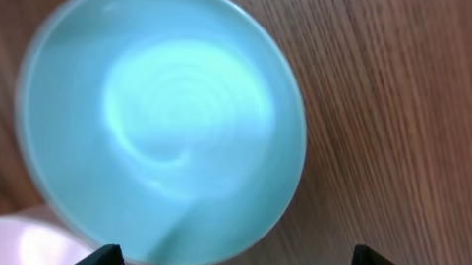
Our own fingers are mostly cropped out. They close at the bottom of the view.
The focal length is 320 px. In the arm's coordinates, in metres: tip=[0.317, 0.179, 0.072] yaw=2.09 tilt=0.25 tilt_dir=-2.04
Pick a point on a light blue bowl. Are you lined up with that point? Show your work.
Light blue bowl: pixel (162, 119)
Going straight down, the gripper lands at: (258, 171)
Gap right in the picture ≈ -0.054 m
Gap up in the picture ≈ 0.027 m
Picture right, in the arm's axes = (cos(yaw), sin(yaw)) = (cos(2.09), sin(2.09)) = (-0.496, 0.868)
Picture up, in the arm's axes = (-sin(yaw), cos(yaw)) = (-0.868, -0.496)
Move = gap right × picture right + gap up × picture up = -0.054 × (-0.496, 0.868) + 0.027 × (-0.868, -0.496) = (0.003, -0.060) m
Target = tip + move = (0.317, 0.179) + (0.003, -0.060) = (0.320, 0.119) m
Length of the move = √(0.003² + (-0.060)²) = 0.060 m
Lined up (within 0.02 m)? 0.060 ≥ 0.02, so no
